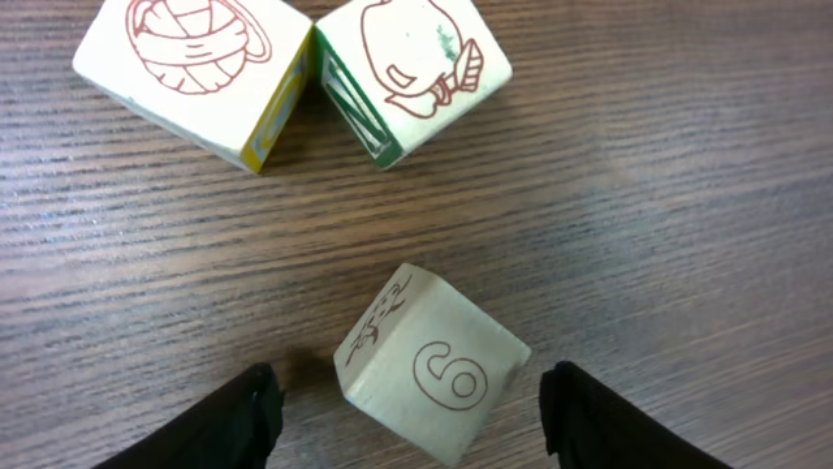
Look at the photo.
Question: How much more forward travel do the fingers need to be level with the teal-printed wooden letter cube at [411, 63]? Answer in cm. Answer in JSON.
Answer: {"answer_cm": 1.8}

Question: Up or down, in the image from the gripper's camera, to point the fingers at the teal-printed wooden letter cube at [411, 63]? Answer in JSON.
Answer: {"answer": "up"}

